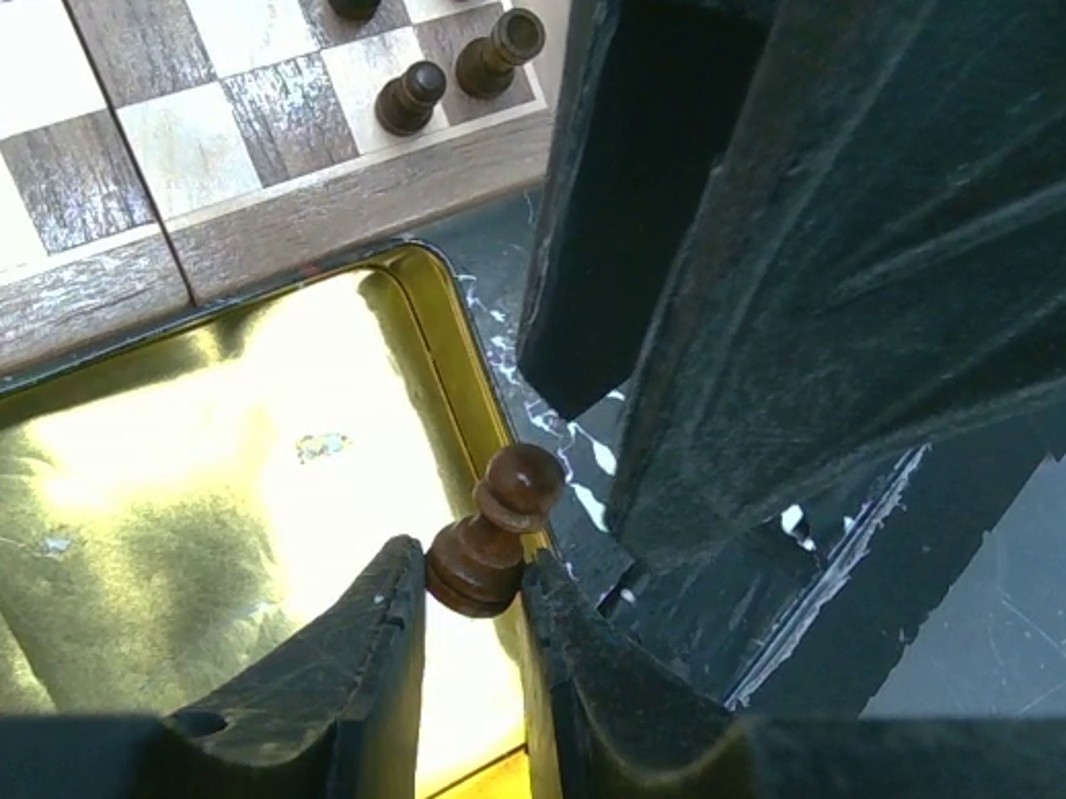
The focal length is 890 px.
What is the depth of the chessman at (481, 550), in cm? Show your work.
True size ~ 2.8 cm
Opposite edges: (456, 611), (527, 445)
Size in pixels = sqrt((527 - 456)**2 + (611 - 445)**2) = 181 px
Depth = focal length * true size / size in pixels = 890 * 2.8 / 181 = 13.8 cm
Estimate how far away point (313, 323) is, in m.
0.272
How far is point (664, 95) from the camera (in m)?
0.105
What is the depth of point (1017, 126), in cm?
7.3
